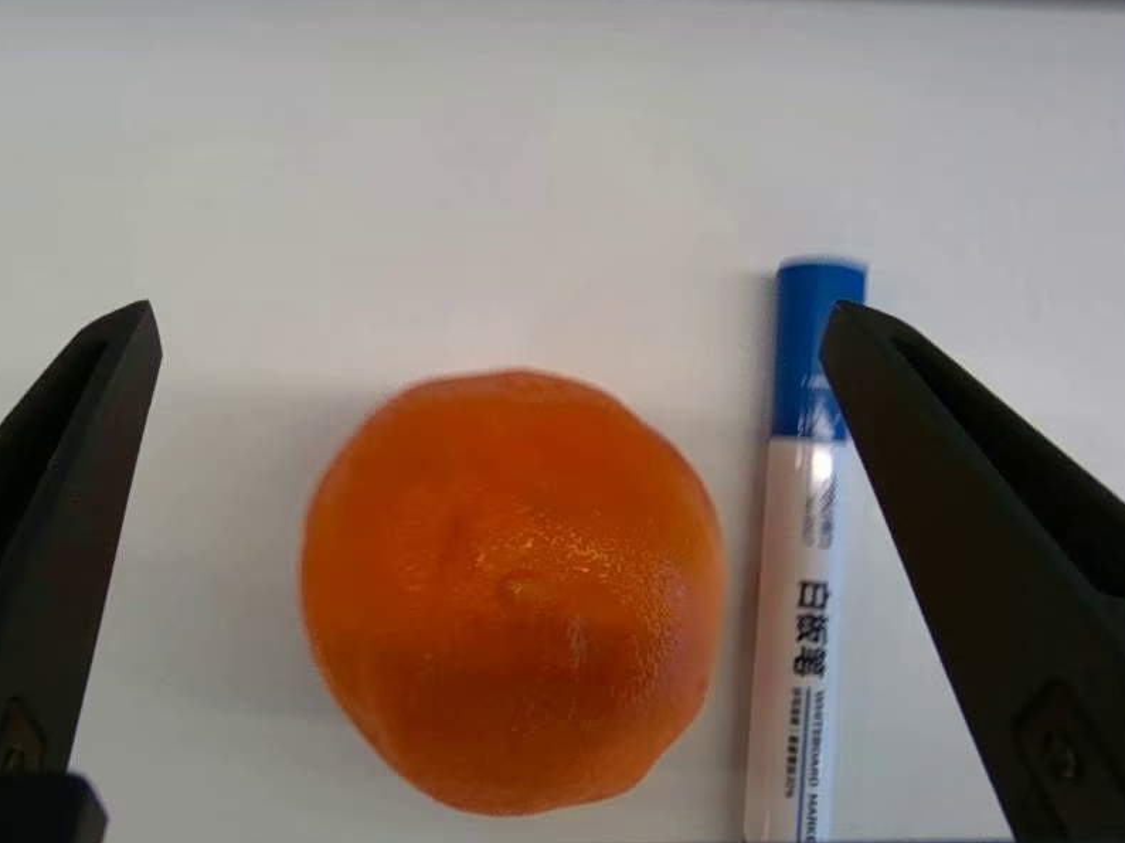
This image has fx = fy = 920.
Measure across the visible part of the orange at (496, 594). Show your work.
Physical size ≈ 7.0 cm
Endpoints: (302, 615), (725, 571)
Size in pixels = √((725 - 302)² + (615 - 571)²) = 425 px
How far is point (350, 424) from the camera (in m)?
0.217
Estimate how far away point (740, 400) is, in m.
0.208
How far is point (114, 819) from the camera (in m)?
0.209
